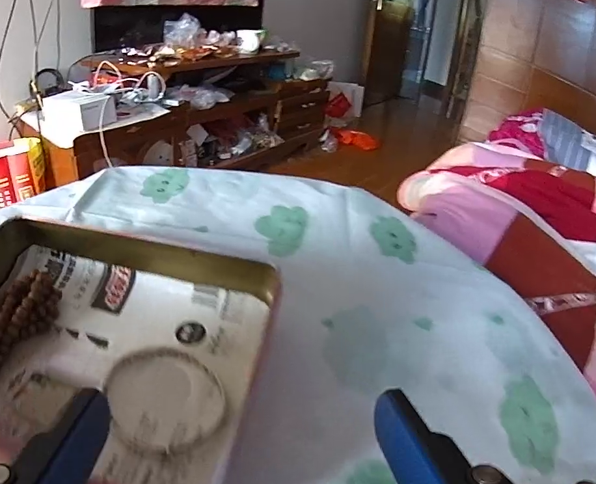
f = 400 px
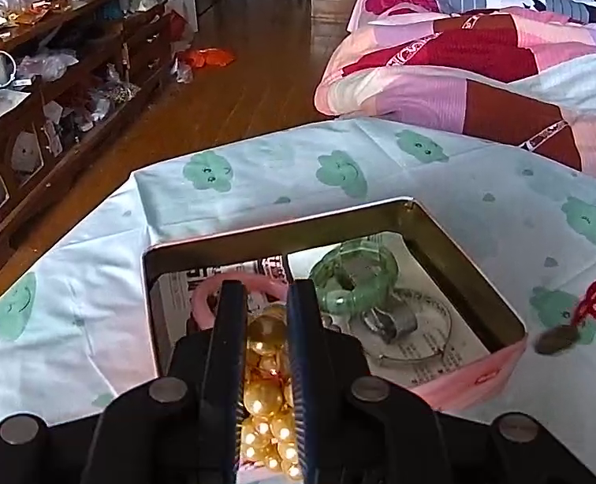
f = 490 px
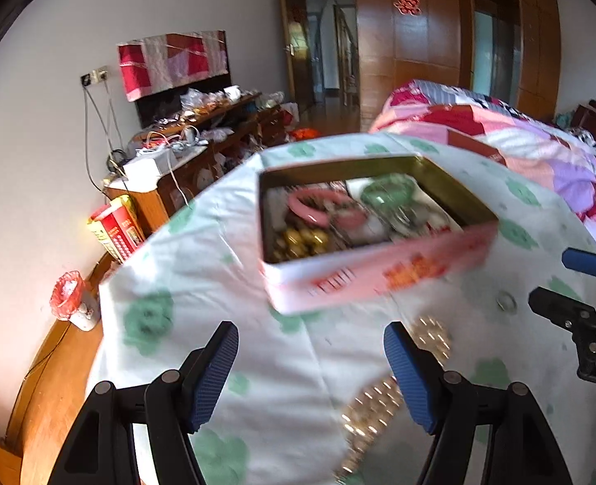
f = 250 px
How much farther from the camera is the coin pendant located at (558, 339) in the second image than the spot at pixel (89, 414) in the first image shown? 0.21 m
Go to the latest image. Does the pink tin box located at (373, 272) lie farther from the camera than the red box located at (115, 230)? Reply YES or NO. NO
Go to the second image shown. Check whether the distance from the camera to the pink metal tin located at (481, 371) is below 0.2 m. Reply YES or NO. NO
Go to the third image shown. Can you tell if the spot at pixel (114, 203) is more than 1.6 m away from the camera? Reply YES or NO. NO
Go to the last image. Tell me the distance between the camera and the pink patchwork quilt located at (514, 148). 0.52 m
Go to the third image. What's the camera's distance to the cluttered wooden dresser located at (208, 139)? 1.22 m
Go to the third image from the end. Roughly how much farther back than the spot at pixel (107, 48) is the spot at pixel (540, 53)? 0.91 m
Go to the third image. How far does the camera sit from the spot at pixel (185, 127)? 1.06 m
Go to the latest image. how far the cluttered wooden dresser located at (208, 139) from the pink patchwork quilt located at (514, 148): 1.35 m
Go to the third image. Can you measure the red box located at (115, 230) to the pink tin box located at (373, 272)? 1.22 m
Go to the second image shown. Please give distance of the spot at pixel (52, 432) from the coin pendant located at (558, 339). 0.31 m
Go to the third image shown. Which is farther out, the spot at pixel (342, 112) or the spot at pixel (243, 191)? the spot at pixel (342, 112)
